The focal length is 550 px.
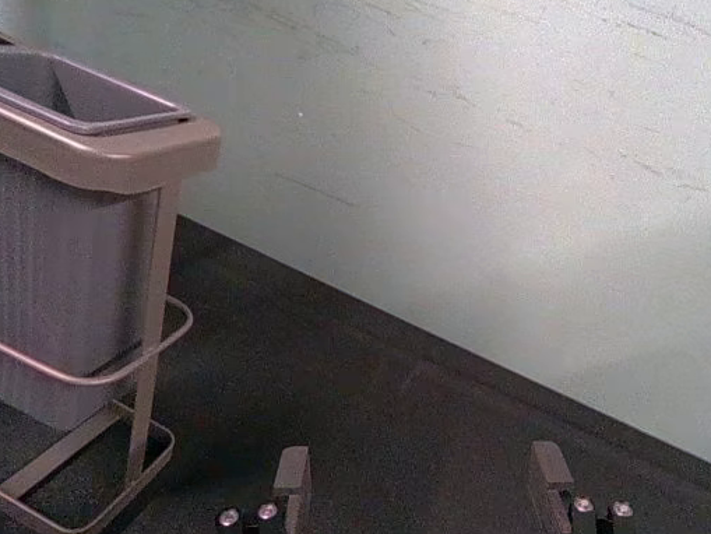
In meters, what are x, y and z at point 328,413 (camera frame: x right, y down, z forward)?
(-0.015, 0.085, 0.321)

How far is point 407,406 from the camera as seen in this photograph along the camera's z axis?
0.34 m

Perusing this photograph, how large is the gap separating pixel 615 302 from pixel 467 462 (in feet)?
1.46

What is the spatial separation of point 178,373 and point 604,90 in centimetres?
53.0

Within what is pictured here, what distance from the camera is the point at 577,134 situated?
0.62 metres

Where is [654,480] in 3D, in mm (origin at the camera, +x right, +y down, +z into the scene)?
(193, 138, 345)

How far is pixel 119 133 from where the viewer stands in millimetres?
159

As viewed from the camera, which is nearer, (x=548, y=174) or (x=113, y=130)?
(x=113, y=130)

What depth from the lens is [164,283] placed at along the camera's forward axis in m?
0.19

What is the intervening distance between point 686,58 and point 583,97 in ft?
0.35

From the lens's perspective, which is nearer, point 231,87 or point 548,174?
point 548,174

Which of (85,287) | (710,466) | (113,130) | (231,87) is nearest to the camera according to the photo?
(113,130)

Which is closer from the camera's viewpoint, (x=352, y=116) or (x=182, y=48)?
(x=352, y=116)

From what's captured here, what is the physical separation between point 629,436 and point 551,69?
1.343 ft

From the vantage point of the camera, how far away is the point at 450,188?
2.266ft

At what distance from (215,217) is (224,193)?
0.138ft

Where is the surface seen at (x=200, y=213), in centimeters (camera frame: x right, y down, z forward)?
(-23.3, -8.1, 84.1)

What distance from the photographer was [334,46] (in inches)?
26.73

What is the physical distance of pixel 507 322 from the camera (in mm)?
730

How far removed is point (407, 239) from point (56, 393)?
0.57m

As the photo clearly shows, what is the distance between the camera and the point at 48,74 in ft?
0.66

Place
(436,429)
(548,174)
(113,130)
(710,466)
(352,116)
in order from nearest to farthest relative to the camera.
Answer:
(113,130) < (436,429) < (710,466) < (548,174) < (352,116)

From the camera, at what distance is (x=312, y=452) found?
0.29 metres
